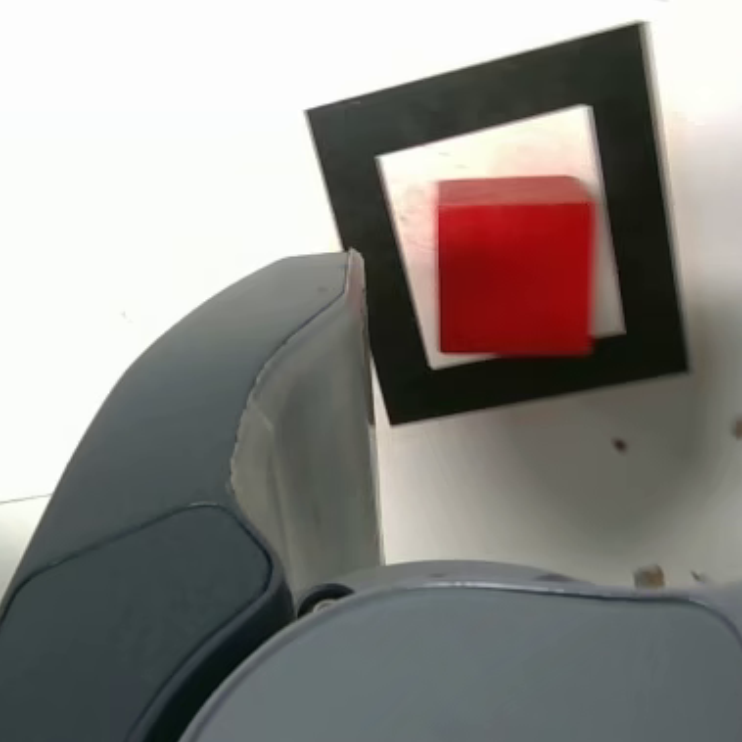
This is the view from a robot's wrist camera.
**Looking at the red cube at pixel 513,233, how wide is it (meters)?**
Looks like 0.039 m.

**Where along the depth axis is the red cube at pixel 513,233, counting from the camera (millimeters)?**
Approximately 193 mm.

